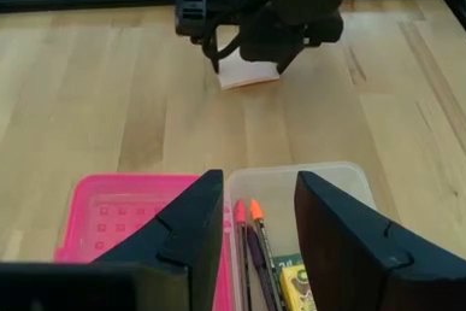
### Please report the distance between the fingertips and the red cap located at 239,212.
269 millimeters.

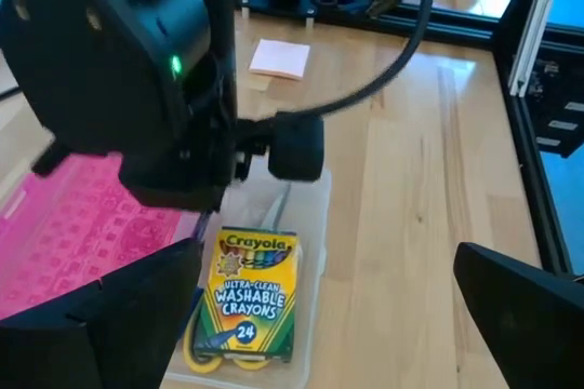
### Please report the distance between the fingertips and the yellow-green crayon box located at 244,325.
176 millimeters.

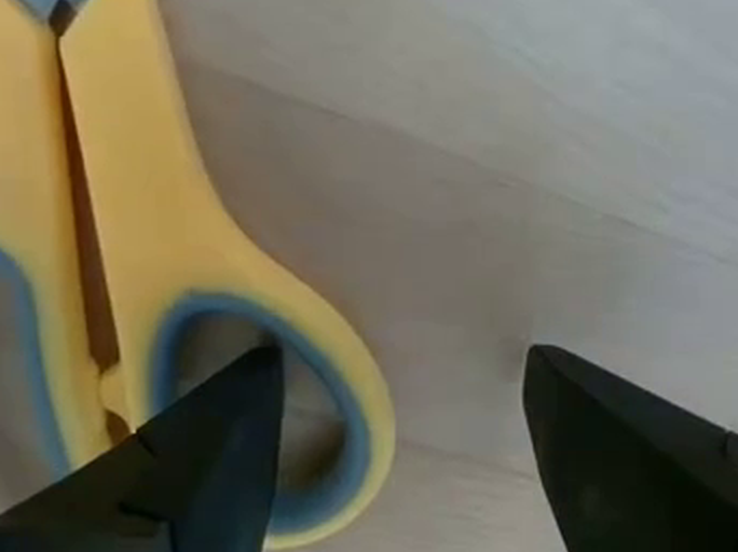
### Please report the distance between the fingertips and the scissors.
66 millimeters.

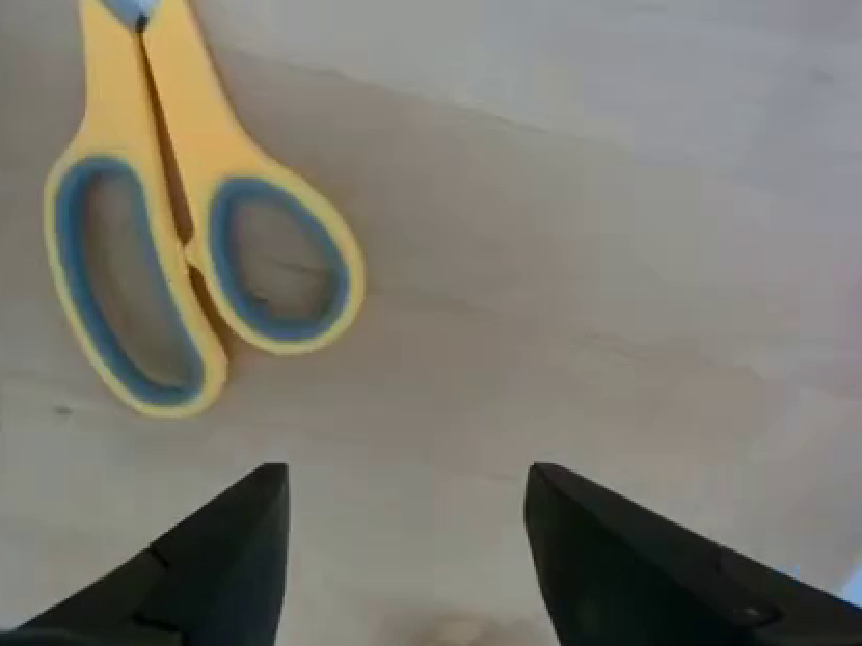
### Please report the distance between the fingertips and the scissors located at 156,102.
110 millimeters.

